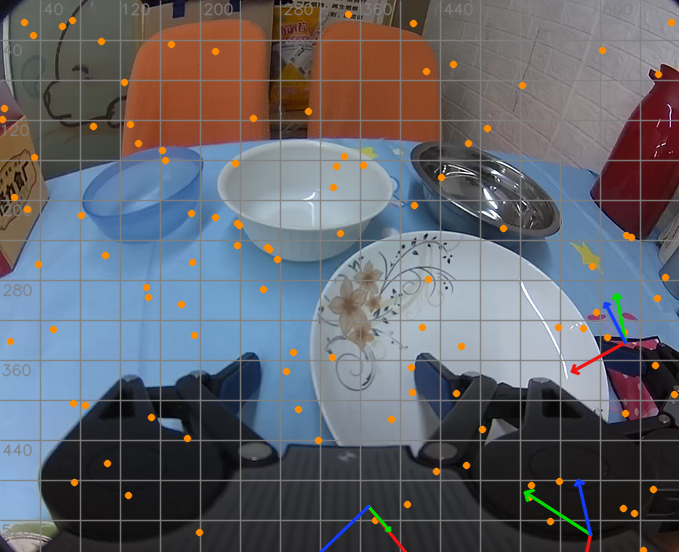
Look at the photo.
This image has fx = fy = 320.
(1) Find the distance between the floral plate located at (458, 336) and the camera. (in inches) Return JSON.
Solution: {"estimate_in": 7.5}
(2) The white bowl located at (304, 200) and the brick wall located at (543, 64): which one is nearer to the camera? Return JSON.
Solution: {"estimate": "white bowl"}
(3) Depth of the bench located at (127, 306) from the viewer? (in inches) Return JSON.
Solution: {"estimate_in": 6.6}
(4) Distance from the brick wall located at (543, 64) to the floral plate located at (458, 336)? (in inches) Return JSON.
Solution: {"estimate_in": 30.4}
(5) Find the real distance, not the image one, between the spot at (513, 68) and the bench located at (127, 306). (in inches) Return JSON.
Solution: {"estimate_in": 37.2}
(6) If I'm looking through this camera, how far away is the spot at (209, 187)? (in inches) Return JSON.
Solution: {"estimate_in": 10.2}
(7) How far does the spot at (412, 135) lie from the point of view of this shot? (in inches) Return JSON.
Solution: {"estimate_in": 31.3}
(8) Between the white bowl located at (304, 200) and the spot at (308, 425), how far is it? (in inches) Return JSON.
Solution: {"estimate_in": 6.9}
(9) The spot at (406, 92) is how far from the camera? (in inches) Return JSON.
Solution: {"estimate_in": 28.7}
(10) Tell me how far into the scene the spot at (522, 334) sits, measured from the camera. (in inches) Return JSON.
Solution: {"estimate_in": 7.5}
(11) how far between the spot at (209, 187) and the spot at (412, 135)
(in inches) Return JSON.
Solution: {"estimate_in": 27.2}
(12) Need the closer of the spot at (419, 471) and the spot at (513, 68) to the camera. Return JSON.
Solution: {"estimate": "spot at (419, 471)"}
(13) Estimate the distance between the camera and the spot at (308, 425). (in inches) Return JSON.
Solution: {"estimate_in": 5.6}
